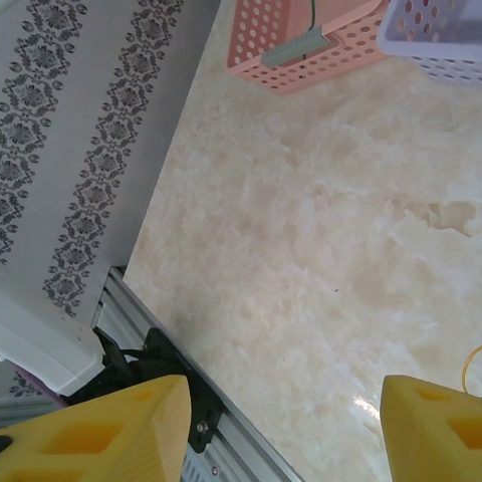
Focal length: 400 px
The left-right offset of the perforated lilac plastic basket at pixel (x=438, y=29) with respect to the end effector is 0.13 m to the right.
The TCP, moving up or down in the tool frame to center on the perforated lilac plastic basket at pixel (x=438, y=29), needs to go 0.09 m up.
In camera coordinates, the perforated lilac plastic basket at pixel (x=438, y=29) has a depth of 0.34 m.
